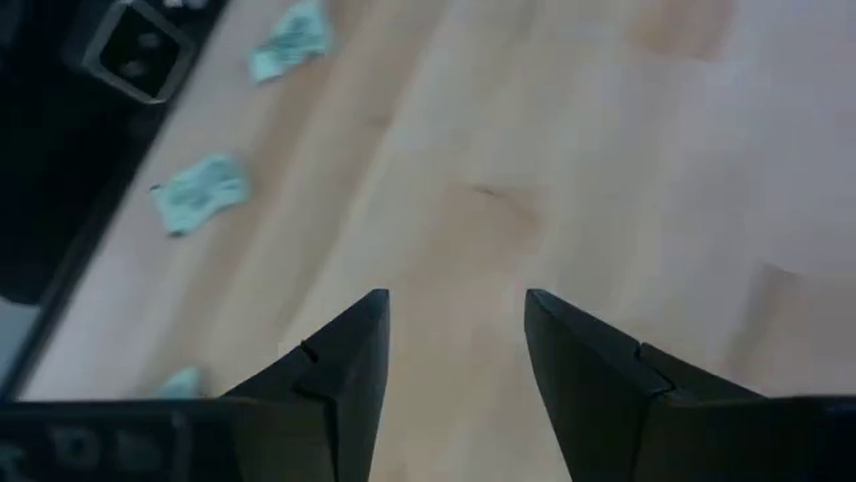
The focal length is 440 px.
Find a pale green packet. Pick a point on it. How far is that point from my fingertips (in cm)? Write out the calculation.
Where the fingertips would meet: at (467, 313), depth ≈ 10.9 cm
Pale green packet: at (206, 188), depth ≈ 24.0 cm
Forward = object depth − fingertip depth = 24.0 − 10.9 = 13.1 cm
Right of the fingertips ≈ -13.1 cm
Down from the fingertips ≈ -4.6 cm
Distance = √(forward² + right² + down²) = √(13.1² + (-13.1)² + (-4.6)²) = 19.1 cm
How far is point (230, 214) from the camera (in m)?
0.238
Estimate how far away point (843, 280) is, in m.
0.165
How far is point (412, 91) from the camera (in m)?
0.228
